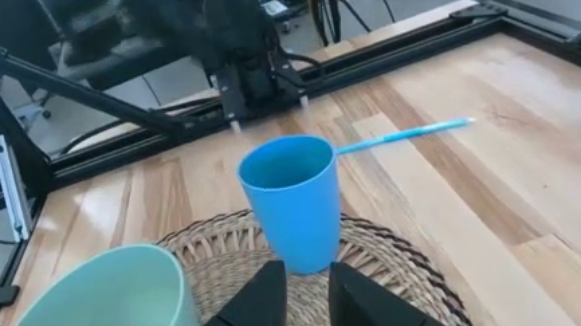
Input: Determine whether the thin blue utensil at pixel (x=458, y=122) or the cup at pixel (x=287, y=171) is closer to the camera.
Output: The thin blue utensil at pixel (x=458, y=122) and the cup at pixel (x=287, y=171) differ in depth, and the closer of them is the cup.
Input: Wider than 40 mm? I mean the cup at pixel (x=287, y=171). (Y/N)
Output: Y
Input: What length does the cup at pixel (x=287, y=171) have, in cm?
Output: At its longest, the cup at pixel (x=287, y=171) measures roughly 11.5 cm.
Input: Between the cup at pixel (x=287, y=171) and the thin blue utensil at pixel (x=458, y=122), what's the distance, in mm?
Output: The real-world distance between the cup at pixel (x=287, y=171) and the thin blue utensil at pixel (x=458, y=122) is approximately 253 mm.
